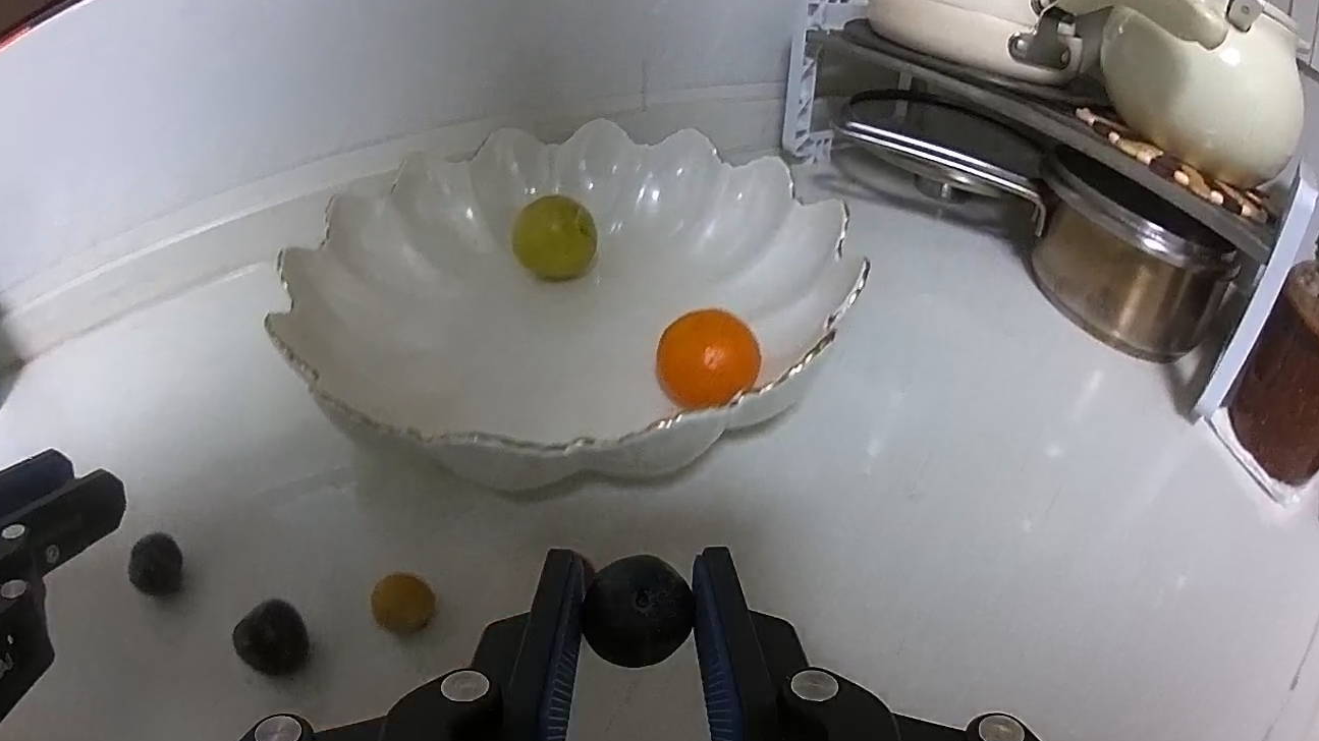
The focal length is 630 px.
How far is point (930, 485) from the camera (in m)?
0.26
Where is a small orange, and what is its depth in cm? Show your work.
Position in the image: (709, 356)
Endpoints: (657, 358), (760, 358)
Span in the image = 760 - 657 = 103 px
Real span ≈ 4.4 cm
Distance = focal length · real span / span in the image = 630 · 4.4 / 103 = 26.9 cm
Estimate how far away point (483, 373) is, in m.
0.30
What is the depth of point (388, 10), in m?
0.35
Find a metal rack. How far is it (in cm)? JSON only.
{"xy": [833, 12], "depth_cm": 41.9}
